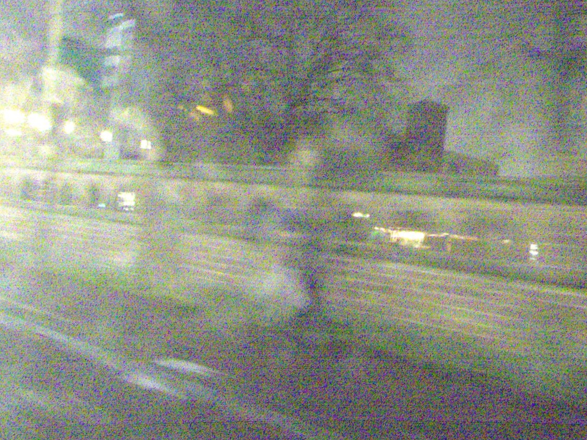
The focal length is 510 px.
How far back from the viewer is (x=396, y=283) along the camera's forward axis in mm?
6467

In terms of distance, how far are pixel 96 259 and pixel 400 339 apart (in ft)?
21.8

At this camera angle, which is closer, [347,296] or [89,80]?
[347,296]

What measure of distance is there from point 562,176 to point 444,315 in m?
2.04

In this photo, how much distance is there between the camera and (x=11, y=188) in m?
13.1

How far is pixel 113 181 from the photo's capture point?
1043 centimetres

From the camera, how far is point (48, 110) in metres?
13.5

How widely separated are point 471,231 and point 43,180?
372 inches

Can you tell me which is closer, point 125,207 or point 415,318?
point 415,318

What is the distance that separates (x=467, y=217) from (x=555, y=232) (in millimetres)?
1046

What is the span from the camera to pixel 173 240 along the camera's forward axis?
918 centimetres

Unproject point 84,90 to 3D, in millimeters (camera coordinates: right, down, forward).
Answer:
(-4131, -2489, 10979)

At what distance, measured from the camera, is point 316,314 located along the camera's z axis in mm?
6423

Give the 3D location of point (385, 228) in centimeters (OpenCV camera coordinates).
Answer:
(122, 11, 670)

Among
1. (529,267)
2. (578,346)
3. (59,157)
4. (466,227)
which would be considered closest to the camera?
(578,346)

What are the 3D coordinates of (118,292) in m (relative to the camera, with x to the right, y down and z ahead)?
(-3.05, 1.25, 9.44)

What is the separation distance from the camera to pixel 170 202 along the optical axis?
940 centimetres

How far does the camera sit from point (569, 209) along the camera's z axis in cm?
524

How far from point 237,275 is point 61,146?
599 centimetres

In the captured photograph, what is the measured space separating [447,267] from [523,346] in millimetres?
1235

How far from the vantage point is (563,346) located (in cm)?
508

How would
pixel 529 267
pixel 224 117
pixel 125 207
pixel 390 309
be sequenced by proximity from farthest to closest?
pixel 224 117
pixel 125 207
pixel 390 309
pixel 529 267

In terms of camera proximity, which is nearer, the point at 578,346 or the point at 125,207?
the point at 578,346
